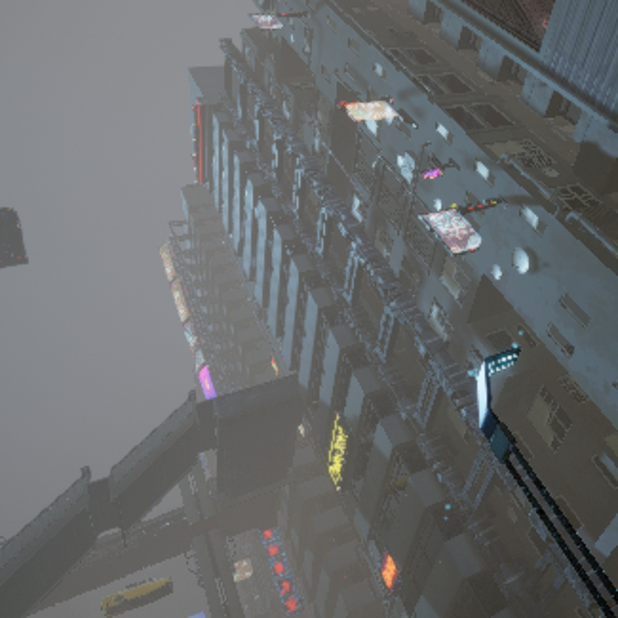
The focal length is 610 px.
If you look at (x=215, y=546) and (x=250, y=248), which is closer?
(x=250, y=248)

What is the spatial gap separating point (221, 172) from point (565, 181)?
3508cm

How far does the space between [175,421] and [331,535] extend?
19852 mm

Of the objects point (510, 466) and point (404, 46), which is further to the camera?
point (404, 46)

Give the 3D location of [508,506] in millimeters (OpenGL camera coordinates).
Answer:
(8455, -8030, -26218)

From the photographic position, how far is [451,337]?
90.8ft

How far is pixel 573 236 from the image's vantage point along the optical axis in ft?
60.8

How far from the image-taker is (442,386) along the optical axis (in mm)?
24842

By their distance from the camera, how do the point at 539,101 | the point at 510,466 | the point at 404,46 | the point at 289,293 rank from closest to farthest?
1. the point at 510,466
2. the point at 539,101
3. the point at 404,46
4. the point at 289,293

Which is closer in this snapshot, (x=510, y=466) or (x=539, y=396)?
(x=510, y=466)

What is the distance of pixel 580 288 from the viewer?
18.8 meters

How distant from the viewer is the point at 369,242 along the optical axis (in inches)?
1175

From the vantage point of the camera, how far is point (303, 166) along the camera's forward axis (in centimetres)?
3415

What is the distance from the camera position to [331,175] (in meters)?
37.1

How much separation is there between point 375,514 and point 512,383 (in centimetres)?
1225

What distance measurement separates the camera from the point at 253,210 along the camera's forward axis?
142 feet

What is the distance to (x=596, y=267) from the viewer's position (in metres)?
18.0

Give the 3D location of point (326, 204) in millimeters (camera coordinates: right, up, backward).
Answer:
(1000, 5647, -31883)

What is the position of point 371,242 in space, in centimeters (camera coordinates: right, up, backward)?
(320, 340, -2987)

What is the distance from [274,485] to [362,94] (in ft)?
105

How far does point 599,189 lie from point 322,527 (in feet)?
135

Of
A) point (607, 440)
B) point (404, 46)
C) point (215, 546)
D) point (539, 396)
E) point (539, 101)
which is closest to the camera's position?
point (539, 101)

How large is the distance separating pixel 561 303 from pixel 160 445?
90.9 ft
